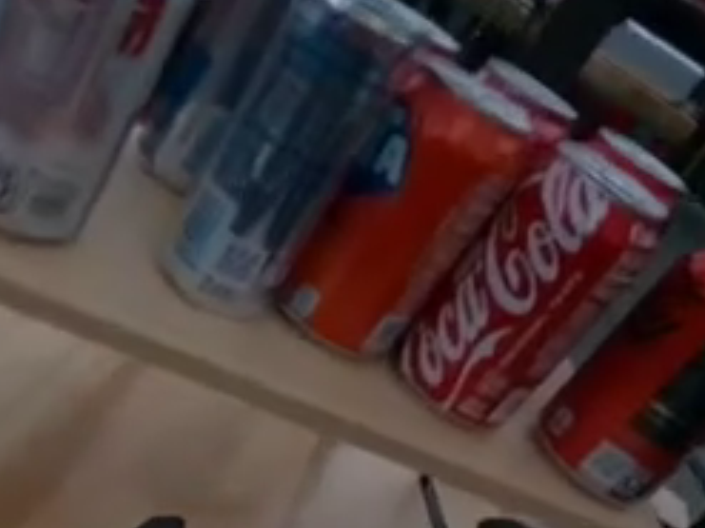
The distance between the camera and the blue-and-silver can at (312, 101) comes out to 34.1 centimeters.
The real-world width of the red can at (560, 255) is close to 5.8 centimeters.
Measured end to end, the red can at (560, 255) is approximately 12.4 centimeters.
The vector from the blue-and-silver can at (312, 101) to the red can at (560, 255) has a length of 11.9 centimeters.
